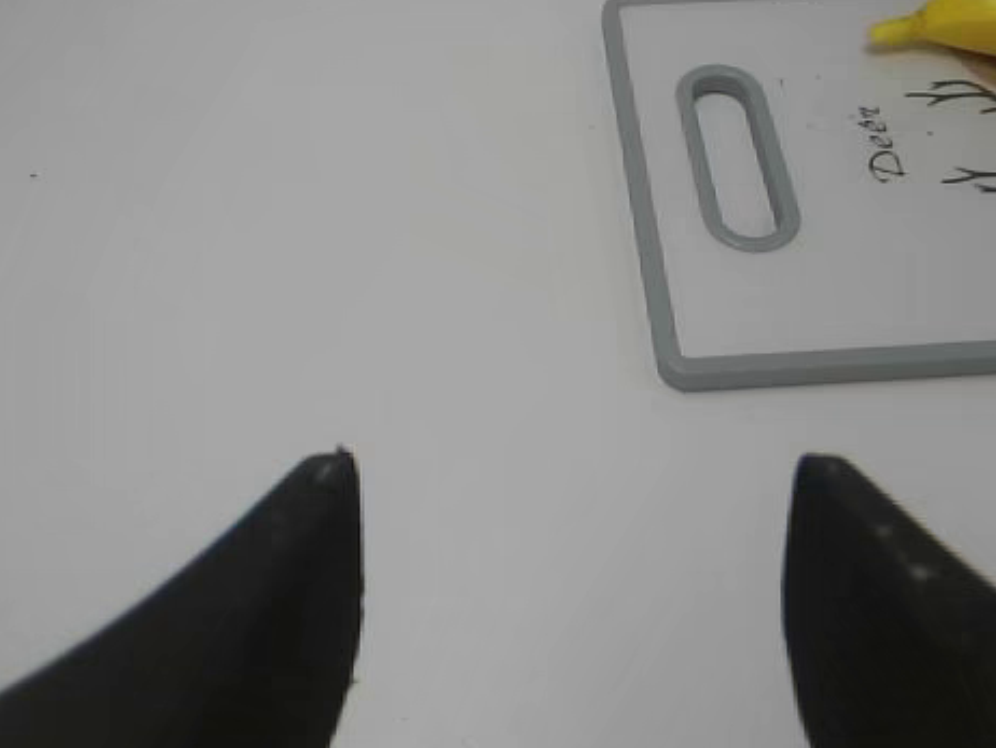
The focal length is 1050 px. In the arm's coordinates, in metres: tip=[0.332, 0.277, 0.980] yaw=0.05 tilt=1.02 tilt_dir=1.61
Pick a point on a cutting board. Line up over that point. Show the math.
Cutting board: at (856, 212)
Spot straight below the gripper: below the picture
Gap right in the picture ≈ 0.126 m
Gap up in the picture ≈ 0.237 m
Picture right, in the arm's axes = (cos(yaw), sin(yaw)) = (cos(0.05), sin(0.05)) = (0.999, 0.050)
Picture up, in the arm's axes = (-sin(yaw), cos(yaw)) = (-0.050, 0.999)
Move = gap right × picture right + gap up × picture up = 0.126 × (0.999, 0.050) + 0.237 × (-0.050, 0.999) = (0.114, 0.243) m
New position = tip + move = (0.332, 0.277) + (0.114, 0.243) = (0.446, 0.520) m
Length of the move = √(0.114² + 0.243²) = 0.268 m
Lined up already (within 0.02 m)? 0.268 ≥ 0.02, so no
